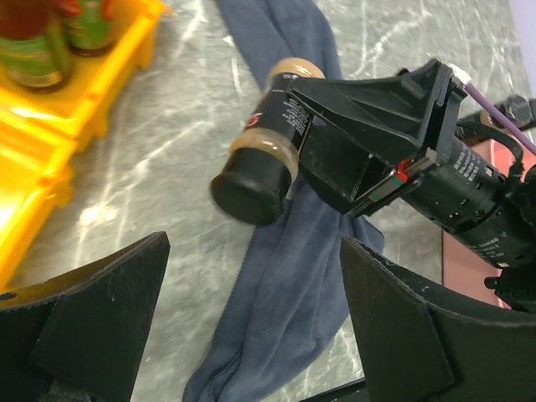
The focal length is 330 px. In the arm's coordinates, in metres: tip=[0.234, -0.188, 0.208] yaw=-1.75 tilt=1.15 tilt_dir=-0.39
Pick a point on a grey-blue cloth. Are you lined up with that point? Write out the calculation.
Grey-blue cloth: at (287, 306)
Spot straight below the gripper: (180, 259)
Error right in the image ≈ 0.110 m
Error up in the image ≈ -0.045 m
Image right, in the arm's axes = (cos(yaw), sin(yaw)) = (cos(-1.75), sin(-1.75)) = (-0.178, -0.984)
Image up, in the arm's axes = (-sin(yaw), cos(yaw)) = (0.984, -0.178)
Move = error right × image right + error up × image up = 0.110 × (-0.178, -0.984) + (-0.045) × (0.984, -0.178) = (-0.064, -0.100) m
New position = tip + move = (0.234, -0.188) + (-0.064, -0.100) = (0.170, -0.288) m
Length of the move = √((-0.064)² + (-0.100)²) = 0.119 m
Lined up (within 0.02 m)? 0.119 ≥ 0.02, so no
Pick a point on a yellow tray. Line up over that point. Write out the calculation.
Yellow tray: at (97, 88)
Spot straight below the gripper: (180, 259)
Error right in the image ≈ -0.084 m
Error up in the image ≈ 0.121 m
Image right, in the arm's axes = (cos(yaw), sin(yaw)) = (cos(-1.75), sin(-1.75)) = (-0.178, -0.984)
Image up, in the arm's axes = (-sin(yaw), cos(yaw)) = (0.984, -0.178)
Move = error right × image right + error up × image up = -0.084 × (-0.178, -0.984) + 0.121 × (0.984, -0.178) = (0.134, 0.061) m
New position = tip + move = (0.234, -0.188) + (0.134, 0.061) = (0.368, -0.127) m
Length of the move = √(0.134² + 0.061²) = 0.147 m
Lined up to begin with (within 0.02 m)? 0.147 ≥ 0.02, so no
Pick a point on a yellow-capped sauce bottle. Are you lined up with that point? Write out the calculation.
Yellow-capped sauce bottle: at (36, 60)
Spot straight below the gripper: (180, 259)
Error right in the image ≈ -0.130 m
Error up in the image ≈ 0.146 m
Image right, in the arm's axes = (cos(yaw), sin(yaw)) = (cos(-1.75), sin(-1.75)) = (-0.178, -0.984)
Image up, in the arm's axes = (-sin(yaw), cos(yaw)) = (0.984, -0.178)
Move = error right × image right + error up × image up = -0.130 × (-0.178, -0.984) + 0.146 × (0.984, -0.178) = (0.167, 0.102) m
New position = tip + move = (0.234, -0.188) + (0.167, 0.102) = (0.401, -0.086) m
Length of the move = √(0.167² + 0.102²) = 0.196 m
Lined up (within 0.02 m)? 0.196 ≥ 0.02, so no
